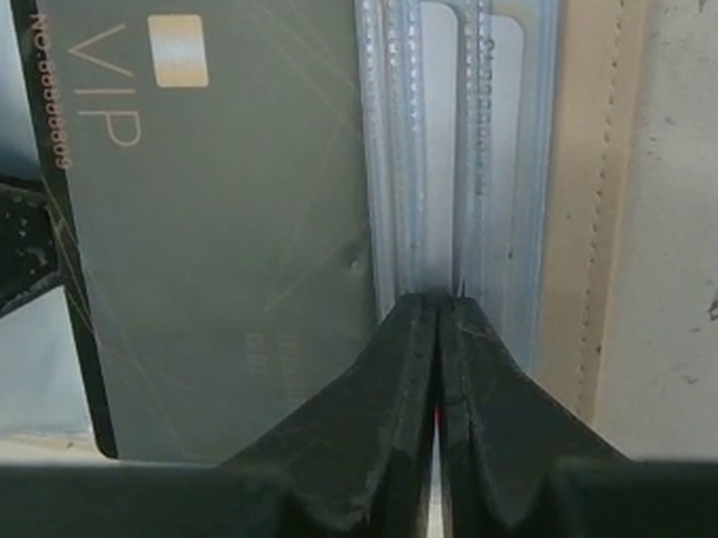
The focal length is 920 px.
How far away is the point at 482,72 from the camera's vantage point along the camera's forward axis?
140 mm

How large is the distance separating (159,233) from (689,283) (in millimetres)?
89

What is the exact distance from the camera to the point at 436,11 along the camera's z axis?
13.6 cm

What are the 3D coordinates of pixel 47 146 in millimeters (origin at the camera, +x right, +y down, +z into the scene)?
(-50, -20, 154)

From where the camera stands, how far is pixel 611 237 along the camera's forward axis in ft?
0.497

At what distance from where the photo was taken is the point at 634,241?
151 mm

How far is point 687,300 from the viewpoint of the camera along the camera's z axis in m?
0.152

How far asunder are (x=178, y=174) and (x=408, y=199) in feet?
0.122

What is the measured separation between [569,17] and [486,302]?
0.162 ft

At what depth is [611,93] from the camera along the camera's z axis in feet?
0.467

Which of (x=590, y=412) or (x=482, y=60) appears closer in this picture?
(x=482, y=60)

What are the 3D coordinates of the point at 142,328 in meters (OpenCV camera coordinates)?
(-0.037, 0.010, 0.163)

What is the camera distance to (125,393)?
0.558 feet

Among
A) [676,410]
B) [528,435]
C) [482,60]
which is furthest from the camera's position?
[676,410]

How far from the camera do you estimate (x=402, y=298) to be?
0.141 metres

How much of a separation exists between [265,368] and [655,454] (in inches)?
2.83

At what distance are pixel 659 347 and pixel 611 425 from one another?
0.018 m

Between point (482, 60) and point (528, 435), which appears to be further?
point (482, 60)

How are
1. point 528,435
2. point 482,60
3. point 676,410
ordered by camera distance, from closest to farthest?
point 528,435, point 482,60, point 676,410

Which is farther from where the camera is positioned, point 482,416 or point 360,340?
point 360,340

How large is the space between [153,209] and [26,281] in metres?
0.026

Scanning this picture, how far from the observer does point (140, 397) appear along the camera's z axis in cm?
17.0

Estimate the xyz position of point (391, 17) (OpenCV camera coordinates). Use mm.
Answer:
(5, -38, 136)
